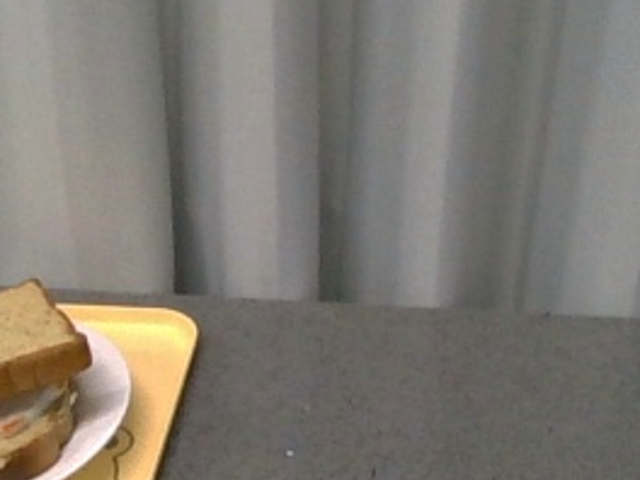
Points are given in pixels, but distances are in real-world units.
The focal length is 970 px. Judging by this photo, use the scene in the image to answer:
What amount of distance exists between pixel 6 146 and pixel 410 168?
28.8 centimetres

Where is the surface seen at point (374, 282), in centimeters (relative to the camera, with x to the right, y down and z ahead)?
(4.2, 3.4, 75.0)

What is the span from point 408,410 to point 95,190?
0.271 meters

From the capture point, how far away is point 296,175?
69.4 cm

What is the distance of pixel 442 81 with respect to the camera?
2.171 feet

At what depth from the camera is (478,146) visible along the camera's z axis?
0.691 meters

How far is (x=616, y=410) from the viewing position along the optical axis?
1.983 feet

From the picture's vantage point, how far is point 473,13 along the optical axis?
64.2cm

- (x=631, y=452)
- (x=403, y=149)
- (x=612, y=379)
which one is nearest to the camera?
(x=631, y=452)

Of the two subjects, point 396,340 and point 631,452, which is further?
point 396,340

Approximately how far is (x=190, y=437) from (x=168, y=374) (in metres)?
0.061

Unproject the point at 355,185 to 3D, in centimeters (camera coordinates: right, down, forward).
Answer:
(2.5, -3.9, 72.3)

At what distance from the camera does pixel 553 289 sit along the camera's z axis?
74.4cm

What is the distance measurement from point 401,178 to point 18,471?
349 mm

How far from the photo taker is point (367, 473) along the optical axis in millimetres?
543

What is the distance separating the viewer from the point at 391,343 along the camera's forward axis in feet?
2.213

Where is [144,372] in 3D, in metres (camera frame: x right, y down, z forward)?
(-0.115, 0.087, 0.624)

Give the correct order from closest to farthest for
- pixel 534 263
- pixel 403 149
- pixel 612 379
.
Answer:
pixel 612 379, pixel 403 149, pixel 534 263

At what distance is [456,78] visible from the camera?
0.656 meters

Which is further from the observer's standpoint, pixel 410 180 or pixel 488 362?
pixel 410 180

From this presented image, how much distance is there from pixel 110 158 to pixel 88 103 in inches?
1.70

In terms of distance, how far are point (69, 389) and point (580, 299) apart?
0.399 metres

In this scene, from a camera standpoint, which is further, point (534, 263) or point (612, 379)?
point (534, 263)
